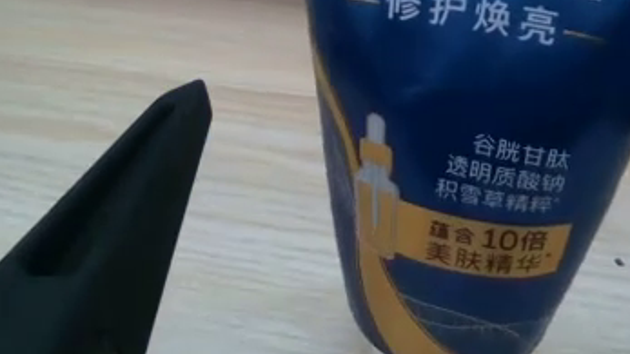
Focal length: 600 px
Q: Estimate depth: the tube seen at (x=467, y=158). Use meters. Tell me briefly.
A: That's 0.11 m.
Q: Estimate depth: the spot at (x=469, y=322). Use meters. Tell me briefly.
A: That's 0.14 m.
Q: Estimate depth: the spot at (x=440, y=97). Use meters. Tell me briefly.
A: That's 0.11 m.
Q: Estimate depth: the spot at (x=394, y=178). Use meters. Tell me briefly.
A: That's 0.12 m.
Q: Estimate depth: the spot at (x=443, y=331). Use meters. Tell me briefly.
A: That's 0.14 m.
